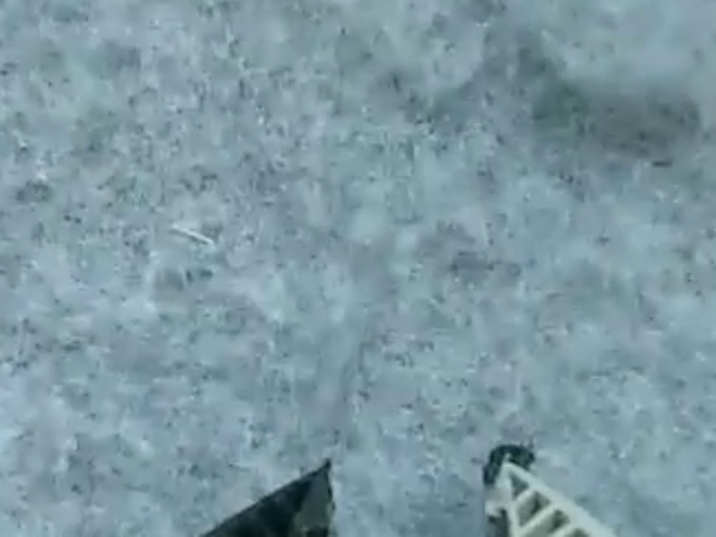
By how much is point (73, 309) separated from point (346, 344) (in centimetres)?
4.1

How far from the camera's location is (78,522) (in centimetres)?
14.1

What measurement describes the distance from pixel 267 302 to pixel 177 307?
0.53 inches

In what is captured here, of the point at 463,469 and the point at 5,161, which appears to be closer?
the point at 463,469

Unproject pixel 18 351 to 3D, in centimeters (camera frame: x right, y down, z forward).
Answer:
(-5.0, 1.2, 14.6)

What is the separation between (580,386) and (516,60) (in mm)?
43

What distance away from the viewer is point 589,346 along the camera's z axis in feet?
0.415

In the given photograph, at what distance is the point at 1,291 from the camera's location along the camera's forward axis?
0.148 metres

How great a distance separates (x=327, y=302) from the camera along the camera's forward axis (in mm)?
135

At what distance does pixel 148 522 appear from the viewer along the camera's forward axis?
0.454ft

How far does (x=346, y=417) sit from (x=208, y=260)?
3.0cm

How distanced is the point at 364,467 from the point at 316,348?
1.7cm

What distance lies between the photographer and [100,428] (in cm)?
14.2

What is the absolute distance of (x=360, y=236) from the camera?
5.32 inches

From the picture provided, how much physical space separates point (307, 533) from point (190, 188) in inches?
2.09

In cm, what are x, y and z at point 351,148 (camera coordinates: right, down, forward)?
(-0.1, -1.6, 13.7)

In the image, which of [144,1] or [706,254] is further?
[144,1]

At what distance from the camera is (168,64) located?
144 millimetres

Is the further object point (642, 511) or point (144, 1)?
point (144, 1)

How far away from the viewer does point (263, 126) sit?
14.0cm

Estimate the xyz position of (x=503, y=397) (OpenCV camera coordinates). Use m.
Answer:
(0.019, 0.017, 0.128)
